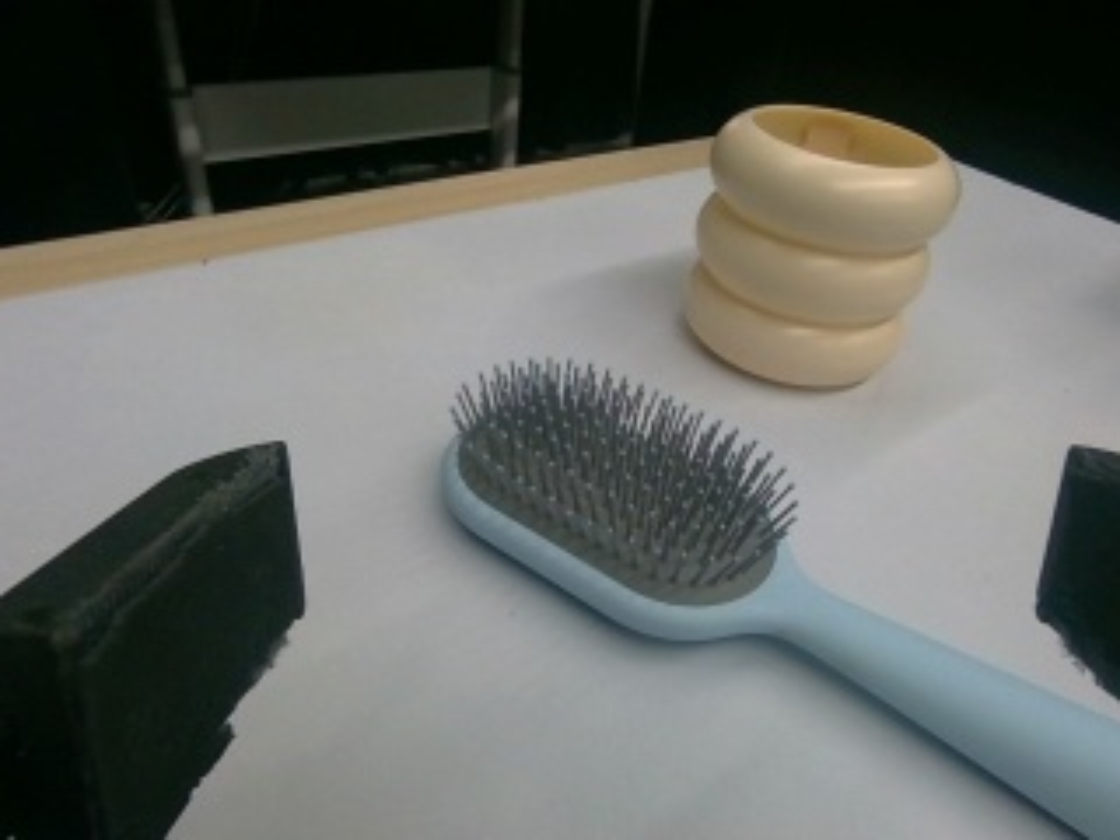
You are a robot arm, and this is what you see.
<question>Which way should the camera pan to bring the cream holder located at 827,211 to the middle of the frame: left or right?
A) left
B) right</question>
<answer>B</answer>
<question>Is more or less of the handle found on the photo's left half than on its right half?
A) less
B) more</question>
<answer>A</answer>
<question>Taking the top-left corner as the origin, which would have the minimum y pixel coordinate, the hairbrush or the handle?
A) the handle
B) the hairbrush</question>
<answer>B</answer>
<question>Scanning the photo from top to bottom, do you reach the handle after the hairbrush?
A) no
B) yes</question>
<answer>B</answer>
<question>Left or right: which direction should I push the handle to widen its gap from the photo's centre line?
A) left
B) right</question>
<answer>B</answer>
